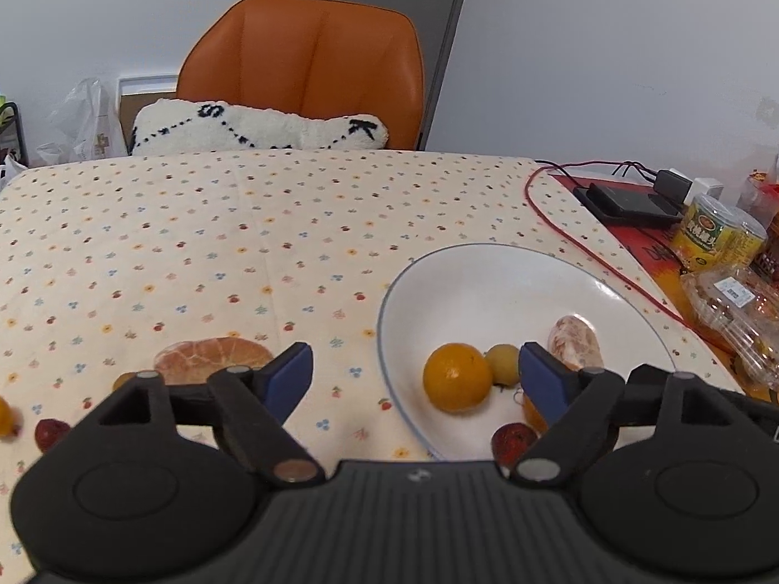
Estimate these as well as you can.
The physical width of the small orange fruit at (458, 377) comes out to 0.036 metres.
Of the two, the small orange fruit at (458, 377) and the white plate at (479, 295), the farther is the white plate.
